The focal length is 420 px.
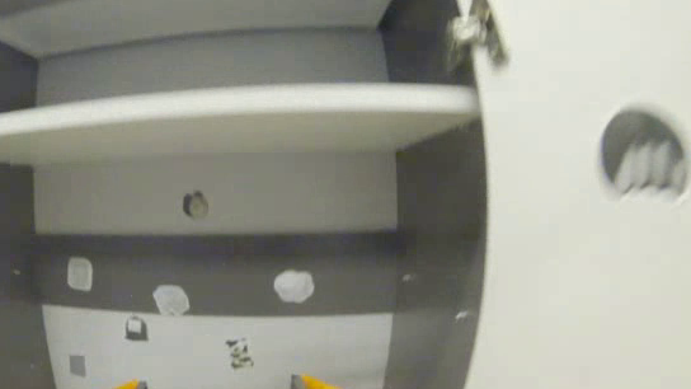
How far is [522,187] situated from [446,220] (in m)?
0.130

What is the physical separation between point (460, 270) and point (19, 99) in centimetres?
56.2

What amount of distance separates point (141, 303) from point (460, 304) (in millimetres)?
404

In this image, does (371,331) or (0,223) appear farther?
(371,331)

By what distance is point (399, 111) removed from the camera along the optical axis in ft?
0.839

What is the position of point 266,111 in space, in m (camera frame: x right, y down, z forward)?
(-0.047, -0.059, 0.245)

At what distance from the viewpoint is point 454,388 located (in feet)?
0.914

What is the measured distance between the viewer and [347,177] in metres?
0.516

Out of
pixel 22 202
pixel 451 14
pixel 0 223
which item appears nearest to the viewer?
pixel 451 14

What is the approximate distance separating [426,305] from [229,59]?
1.319ft

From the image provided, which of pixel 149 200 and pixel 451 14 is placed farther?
pixel 149 200

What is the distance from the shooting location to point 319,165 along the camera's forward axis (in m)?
0.512

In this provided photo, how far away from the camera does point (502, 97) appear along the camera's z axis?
221 mm

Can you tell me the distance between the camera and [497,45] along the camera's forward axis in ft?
0.702

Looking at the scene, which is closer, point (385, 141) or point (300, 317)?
point (385, 141)

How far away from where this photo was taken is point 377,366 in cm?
52.0

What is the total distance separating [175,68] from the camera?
475 mm

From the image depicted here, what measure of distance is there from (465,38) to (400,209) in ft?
0.978

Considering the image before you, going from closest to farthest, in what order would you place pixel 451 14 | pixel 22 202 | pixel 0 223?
pixel 451 14 → pixel 0 223 → pixel 22 202

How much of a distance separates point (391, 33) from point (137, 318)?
20.60 inches

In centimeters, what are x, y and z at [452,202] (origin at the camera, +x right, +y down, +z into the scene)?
(8.8, 0.7, 32.6)

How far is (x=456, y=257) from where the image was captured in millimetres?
314

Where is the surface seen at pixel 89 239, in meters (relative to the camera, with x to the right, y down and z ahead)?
(-0.338, 0.068, 0.465)
